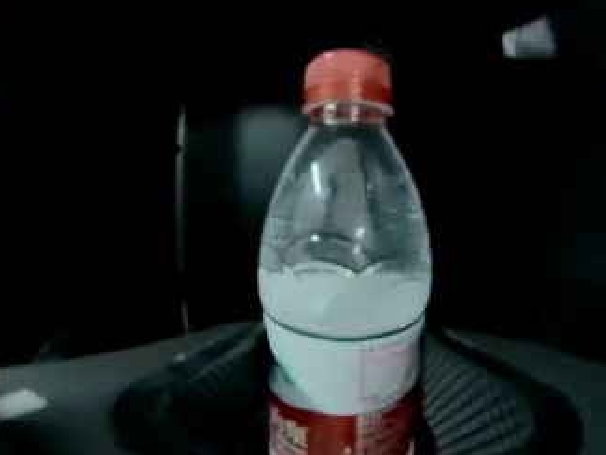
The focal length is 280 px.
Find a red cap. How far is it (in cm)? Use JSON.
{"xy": [334, 75], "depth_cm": 8.9}
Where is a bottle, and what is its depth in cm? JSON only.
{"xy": [344, 254], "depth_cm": 7.6}
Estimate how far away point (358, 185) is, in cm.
8.1
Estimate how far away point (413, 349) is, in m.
0.081
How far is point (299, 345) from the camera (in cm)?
7.6
